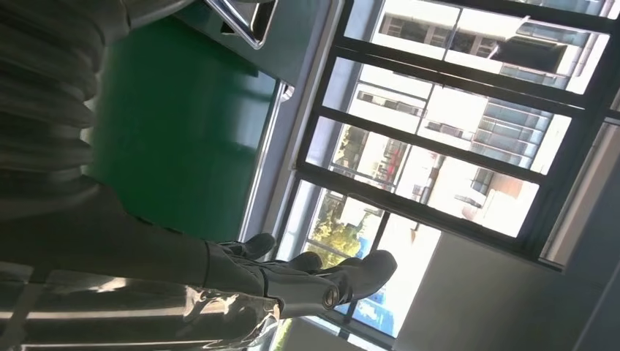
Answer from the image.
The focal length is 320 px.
Operator: At what distance from the camera does the spot at (324, 131) appear? Use m.
Robot: approx. 1.55 m
Operator: At what distance from the camera does the spot at (350, 91) appear? Use m.
Robot: approx. 1.52 m
Operator: Distance, the spot at (324, 131) to the spot at (350, 91)? Use m.
Robot: approx. 0.23 m
